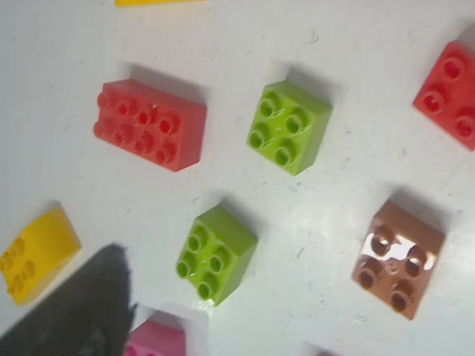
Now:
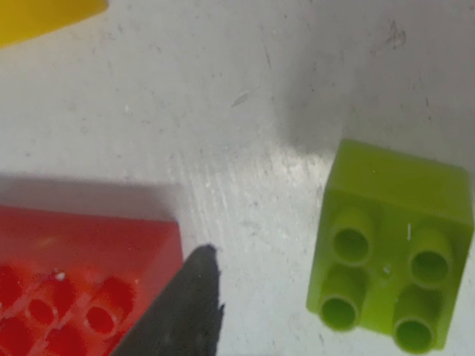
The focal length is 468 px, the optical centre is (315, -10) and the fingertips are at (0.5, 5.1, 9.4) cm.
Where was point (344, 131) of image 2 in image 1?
[286, 76]
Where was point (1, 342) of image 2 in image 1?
[122, 131]
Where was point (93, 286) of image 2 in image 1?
[163, 115]
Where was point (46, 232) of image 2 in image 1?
[151, 93]
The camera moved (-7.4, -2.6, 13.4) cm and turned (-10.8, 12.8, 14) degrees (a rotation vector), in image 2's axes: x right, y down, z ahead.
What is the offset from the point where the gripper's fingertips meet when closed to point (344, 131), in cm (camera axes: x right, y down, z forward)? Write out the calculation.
Same point in image 1: (286, 76)
Lens distortion: small
Without the rotation = (286, 76) rotated by (10.8, -12.8, -14) degrees = (192, 6)
Disparity in x = 192 - 344 = -152 px
Pixels from centre = 192 - 315 = -123 px
Depth = (focal length * move right - pixels from centre * move ahead) / disparity = (468 * (-7.4) - (-123) * 13.4) / (-152) = (-3463.2 - (-1648.2)) / (-152) = -1815 / (-152) = 11.9 cm
Right of the camera ~ 0.7 cm
Down from the camera ~ 3.3 cm
Offset = (right, down, depth) - fingertips = (0.7, 3.3, 11.9) - (0.5, 5.1, 9.4) = (0.2, -1.8, 2.5) cm
Would closing now pinch that exact spot? no
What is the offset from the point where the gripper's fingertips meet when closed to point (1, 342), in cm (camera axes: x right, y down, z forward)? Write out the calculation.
Same point in image 1: (122, 131)
Lens distortion: small
Without the rotation = (122, 131) rotated by (10.8, -12.8, -14) degrees = (34, 108)
Disparity in y = 108 - 342 = -234 px
Pixels from centre = 108 - (-10) = 118 px
Depth = (focal length * move down - pixels from centre * move ahead) / disparity = (468 * (-2.6) - 118 * 13.4) / (-234) = (-1216.8 - 1581.2) / (-234) = -2798 / (-234) = 12.0 cm
Right of the camera ~ -8.1 cm
Down from the camera ~ 8.4 cm
Offset = (right, down, depth) - fingertips = (-8.1, 8.4, 12.0) - (0.5, 5.1, 9.4) = (-8.6, 3.3, 2.6) cm
Would closing now pinch that exact spot? no
